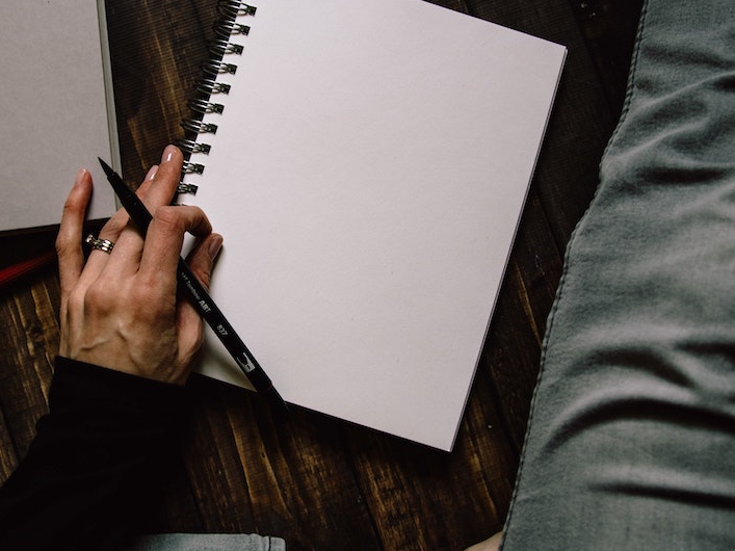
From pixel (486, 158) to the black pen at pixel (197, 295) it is 206 mm.
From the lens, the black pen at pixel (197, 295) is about 494 mm away.
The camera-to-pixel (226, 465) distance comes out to 533 mm.
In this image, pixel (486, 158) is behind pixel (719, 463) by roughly 84 mm.
